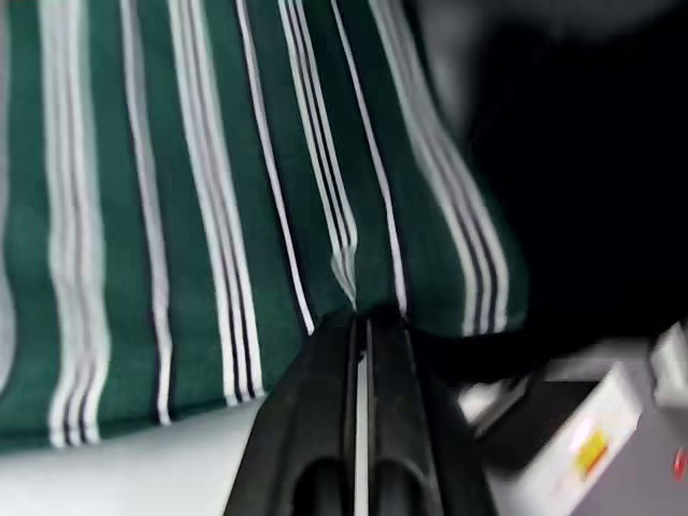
Taking depth into account, the spot at (x=100, y=427) and the spot at (x=28, y=347) are 0.041 meters apart.
The vector from the spot at (x=190, y=462) to the spot at (x=36, y=285) has a length of 0.092 meters.
The scene depth at the spot at (x=190, y=462) is 0.127 meters.
Looking through the camera, the spot at (x=36, y=285) is about 0.126 meters away.
